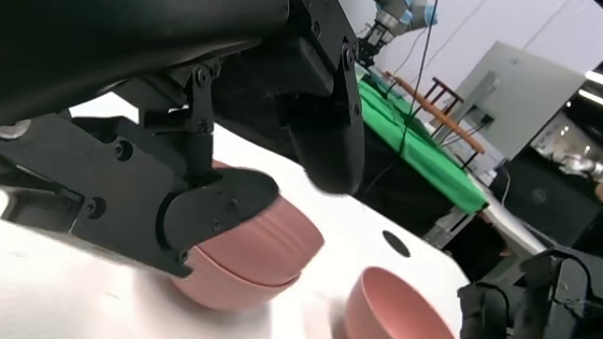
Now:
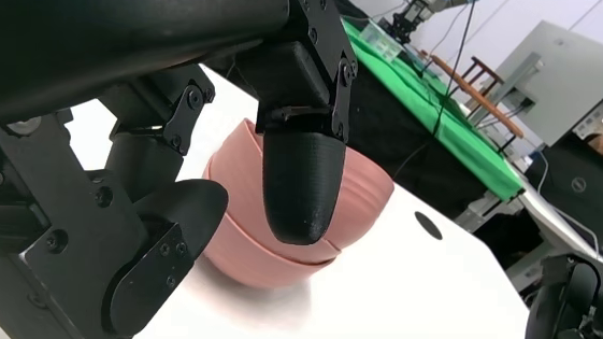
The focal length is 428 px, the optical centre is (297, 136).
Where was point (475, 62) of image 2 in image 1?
[436, 83]
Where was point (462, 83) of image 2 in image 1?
[425, 103]
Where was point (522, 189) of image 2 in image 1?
[486, 203]
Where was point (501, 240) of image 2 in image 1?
[468, 253]
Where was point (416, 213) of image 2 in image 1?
[384, 232]
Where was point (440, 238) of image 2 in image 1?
[408, 256]
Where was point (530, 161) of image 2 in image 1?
[494, 175]
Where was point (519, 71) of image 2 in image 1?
[478, 89]
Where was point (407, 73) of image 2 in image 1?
[372, 95]
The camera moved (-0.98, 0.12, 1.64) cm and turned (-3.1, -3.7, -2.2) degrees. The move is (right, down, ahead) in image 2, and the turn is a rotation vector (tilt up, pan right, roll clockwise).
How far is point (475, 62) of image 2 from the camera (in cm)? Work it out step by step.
Match in image 1: (436, 83)
Lens distortion: small
Corrected for the turn = (436, 83) rotated by (3.1, 3.7, 2.2) degrees = (471, 64)
Parallax in x = 471 - 475 = -4 px, too small to triangulate
Estimated depth ~ 132.1 cm
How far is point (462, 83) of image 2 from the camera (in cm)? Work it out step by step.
Match in image 1: (425, 103)
Lens distortion: small
Corrected for the turn = (425, 103) rotated by (3.1, 3.7, 2.2) degrees = (458, 84)
Parallax in x = 458 - 462 = -4 px, too small to triangulate
Estimated depth ~ 117.2 cm
